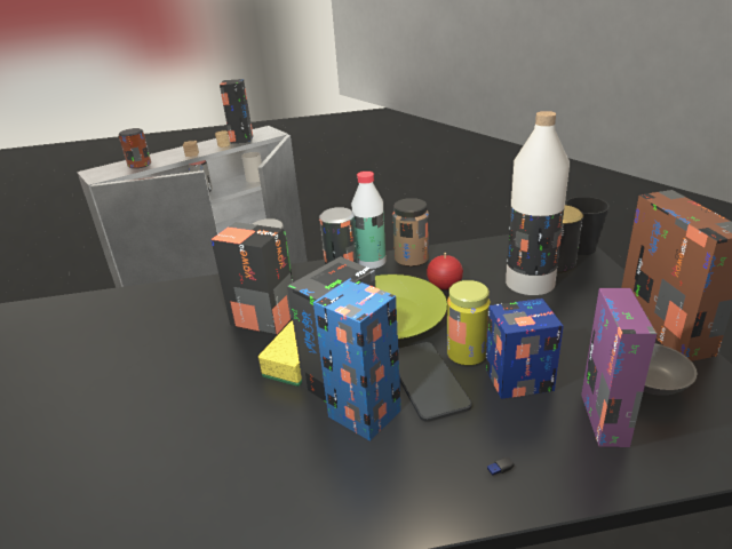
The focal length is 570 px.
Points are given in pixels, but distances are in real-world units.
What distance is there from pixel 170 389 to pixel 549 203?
66.4 centimetres

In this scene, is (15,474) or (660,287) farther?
(660,287)

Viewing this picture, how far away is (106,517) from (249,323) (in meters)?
0.381

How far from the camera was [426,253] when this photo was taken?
44.39 inches

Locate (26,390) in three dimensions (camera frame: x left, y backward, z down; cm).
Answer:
(52.3, -88.1, 17.9)

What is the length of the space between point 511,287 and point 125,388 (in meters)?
0.671

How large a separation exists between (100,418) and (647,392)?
76.7 centimetres

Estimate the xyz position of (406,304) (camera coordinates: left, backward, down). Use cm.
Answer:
(-7.2, -101.1, 5.4)

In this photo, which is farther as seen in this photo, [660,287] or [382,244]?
[382,244]

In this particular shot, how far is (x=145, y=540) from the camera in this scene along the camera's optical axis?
0.642m

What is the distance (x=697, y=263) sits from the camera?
778 millimetres

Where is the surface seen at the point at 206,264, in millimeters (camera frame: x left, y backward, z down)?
(526, -1880, -32)

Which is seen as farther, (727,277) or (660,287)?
(660,287)

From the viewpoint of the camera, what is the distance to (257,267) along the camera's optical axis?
903mm

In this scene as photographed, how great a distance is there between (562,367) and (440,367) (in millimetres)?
179

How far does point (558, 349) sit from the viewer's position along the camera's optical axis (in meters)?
0.767

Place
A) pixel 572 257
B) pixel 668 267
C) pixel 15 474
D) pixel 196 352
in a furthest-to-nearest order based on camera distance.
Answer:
pixel 572 257 > pixel 196 352 > pixel 668 267 > pixel 15 474

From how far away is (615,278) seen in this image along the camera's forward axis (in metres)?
1.049

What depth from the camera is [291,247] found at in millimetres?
2047

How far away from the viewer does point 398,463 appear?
71.2 centimetres

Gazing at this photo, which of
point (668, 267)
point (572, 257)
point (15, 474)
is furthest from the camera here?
point (572, 257)

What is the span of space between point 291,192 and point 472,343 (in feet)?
4.358

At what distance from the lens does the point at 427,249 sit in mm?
1128
